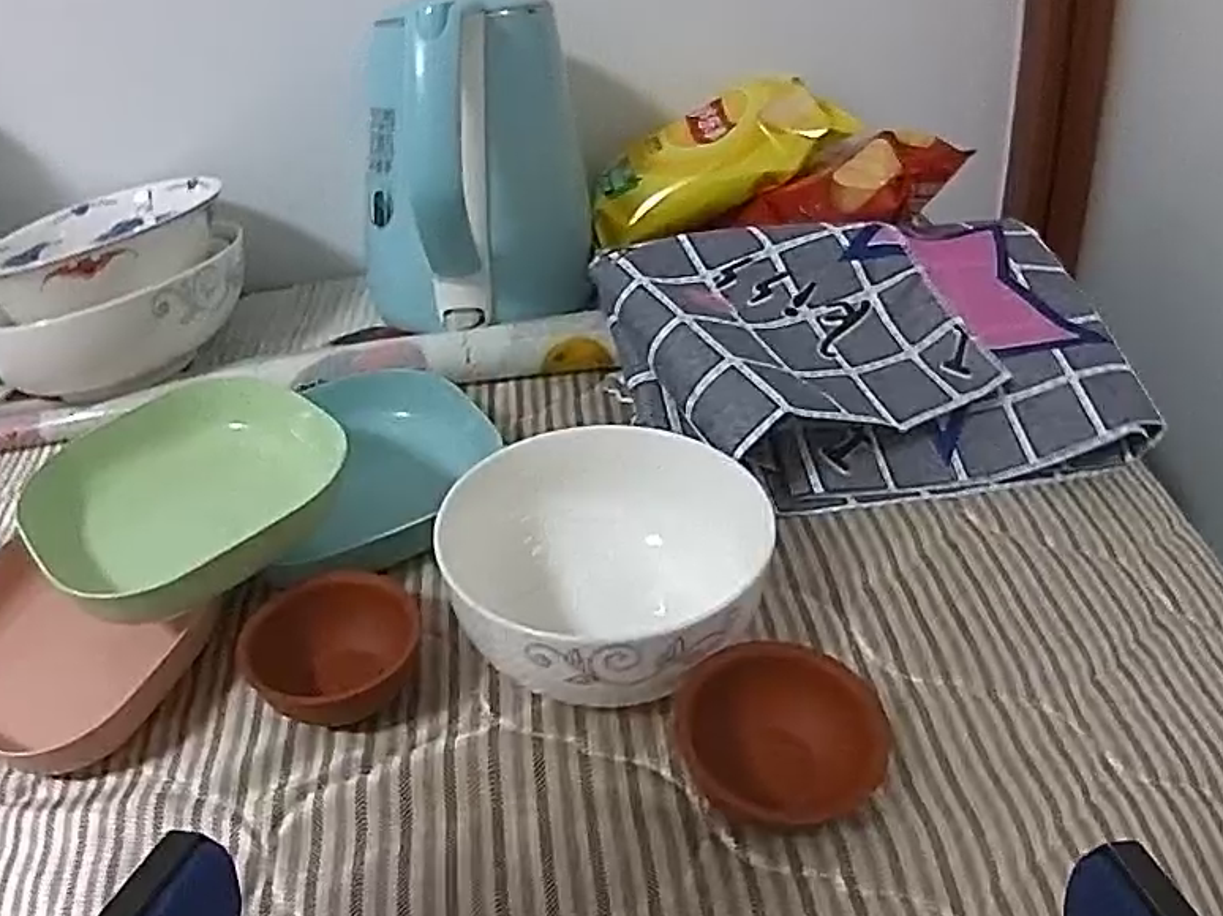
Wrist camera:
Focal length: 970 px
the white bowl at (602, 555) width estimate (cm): 11.5
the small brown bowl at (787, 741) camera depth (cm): 33.2
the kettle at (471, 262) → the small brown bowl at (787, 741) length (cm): 31.9
